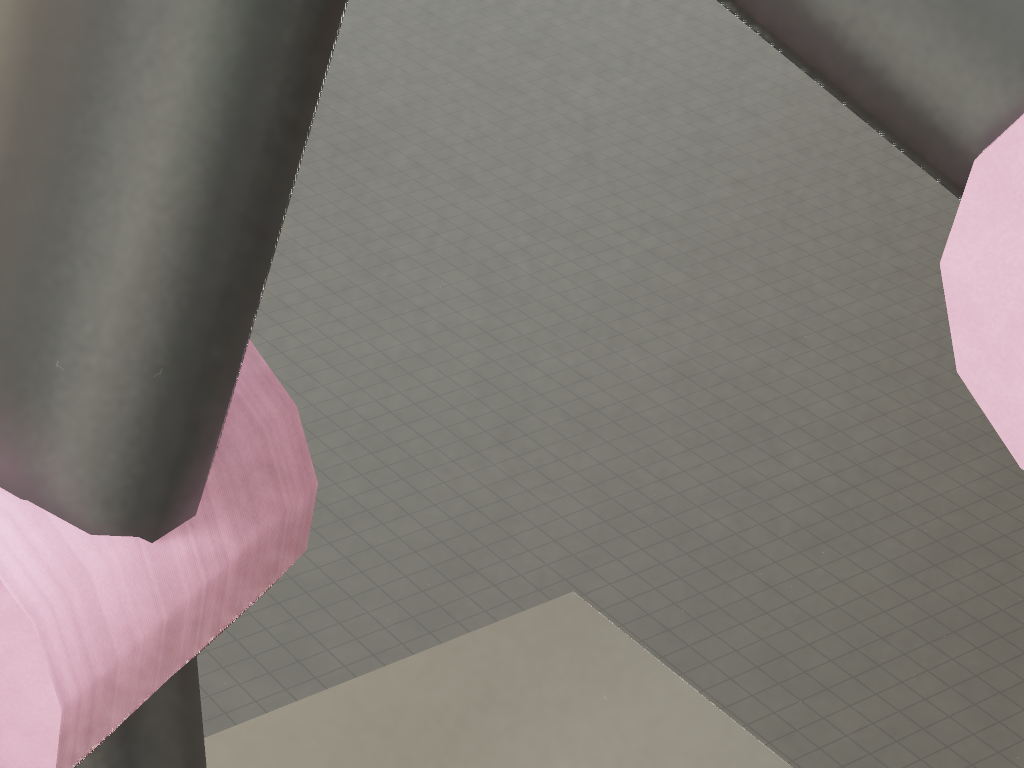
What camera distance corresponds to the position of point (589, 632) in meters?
0.854

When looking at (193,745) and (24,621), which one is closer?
(24,621)

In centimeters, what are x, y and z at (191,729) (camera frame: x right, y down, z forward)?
(-7.5, 8.1, 57.3)

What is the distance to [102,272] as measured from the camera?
466 mm

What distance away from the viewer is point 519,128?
3436 mm

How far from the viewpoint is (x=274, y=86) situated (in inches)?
17.71

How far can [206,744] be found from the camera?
801 millimetres

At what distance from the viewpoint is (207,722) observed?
225.1 cm

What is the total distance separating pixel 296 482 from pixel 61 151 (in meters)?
0.138

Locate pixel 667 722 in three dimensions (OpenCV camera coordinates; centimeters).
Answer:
(5.2, 11.2, 80.9)

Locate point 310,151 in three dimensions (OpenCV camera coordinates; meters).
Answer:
(-0.279, -0.322, 3.373)

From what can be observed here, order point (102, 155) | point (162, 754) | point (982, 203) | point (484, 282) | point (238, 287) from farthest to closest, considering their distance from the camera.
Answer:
point (484, 282) > point (162, 754) > point (238, 287) > point (102, 155) > point (982, 203)

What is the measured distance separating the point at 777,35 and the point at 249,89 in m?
0.100

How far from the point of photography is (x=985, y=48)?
39.2cm

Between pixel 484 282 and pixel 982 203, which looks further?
pixel 484 282

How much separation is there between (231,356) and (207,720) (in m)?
1.794

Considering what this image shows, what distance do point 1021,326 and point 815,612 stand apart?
2.011 meters

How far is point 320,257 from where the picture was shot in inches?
121.52

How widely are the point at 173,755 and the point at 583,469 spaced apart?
207.5 centimetres

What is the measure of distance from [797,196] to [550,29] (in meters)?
0.691

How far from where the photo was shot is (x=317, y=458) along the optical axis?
265.9 centimetres

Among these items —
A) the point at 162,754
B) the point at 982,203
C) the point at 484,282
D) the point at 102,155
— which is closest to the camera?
the point at 982,203

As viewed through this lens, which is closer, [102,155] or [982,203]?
[982,203]
